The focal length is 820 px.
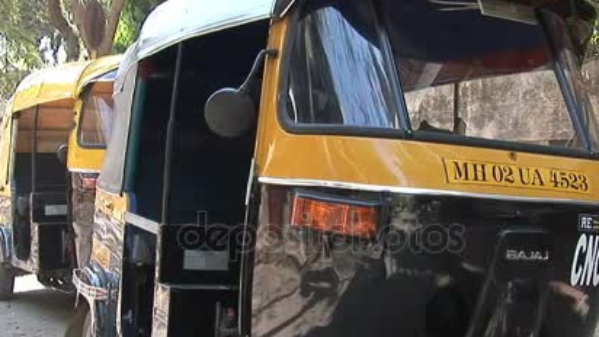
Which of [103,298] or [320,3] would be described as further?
[103,298]

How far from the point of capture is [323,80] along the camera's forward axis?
3193 mm

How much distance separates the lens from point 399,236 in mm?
3017

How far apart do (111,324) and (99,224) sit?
90 cm

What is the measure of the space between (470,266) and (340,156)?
657mm

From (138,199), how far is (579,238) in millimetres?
2842

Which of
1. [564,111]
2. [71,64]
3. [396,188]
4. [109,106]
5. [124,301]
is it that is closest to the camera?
[396,188]

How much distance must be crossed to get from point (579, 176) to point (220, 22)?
1739mm

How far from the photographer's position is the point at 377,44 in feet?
10.7

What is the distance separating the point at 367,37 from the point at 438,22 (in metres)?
0.44

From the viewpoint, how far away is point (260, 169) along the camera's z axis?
10.5 ft

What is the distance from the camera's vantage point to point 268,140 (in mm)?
3206

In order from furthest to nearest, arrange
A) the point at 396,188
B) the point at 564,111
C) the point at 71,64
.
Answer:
the point at 71,64 → the point at 564,111 → the point at 396,188

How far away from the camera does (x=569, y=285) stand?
3.38 metres

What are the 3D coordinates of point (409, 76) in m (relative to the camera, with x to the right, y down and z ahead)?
(0.46, -0.38, 3.40)

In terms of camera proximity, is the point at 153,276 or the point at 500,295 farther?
the point at 153,276

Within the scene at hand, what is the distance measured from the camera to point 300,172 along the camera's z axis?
3077 millimetres

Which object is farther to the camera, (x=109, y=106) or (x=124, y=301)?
(x=109, y=106)

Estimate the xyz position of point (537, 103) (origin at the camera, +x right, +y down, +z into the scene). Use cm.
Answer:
(117, -32, 400)

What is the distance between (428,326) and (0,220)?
784 centimetres

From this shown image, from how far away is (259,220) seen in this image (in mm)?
3196

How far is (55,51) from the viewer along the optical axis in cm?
2854

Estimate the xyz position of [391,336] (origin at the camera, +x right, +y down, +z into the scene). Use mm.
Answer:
(348, 632, 3109)
